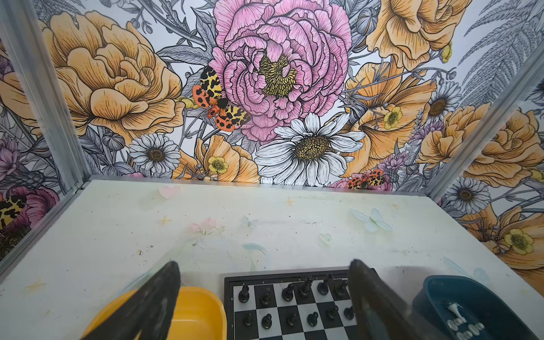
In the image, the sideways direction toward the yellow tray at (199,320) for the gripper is left.
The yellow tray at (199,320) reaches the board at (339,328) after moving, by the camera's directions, 22.1cm right, 2.8cm down and 2.0cm forward.
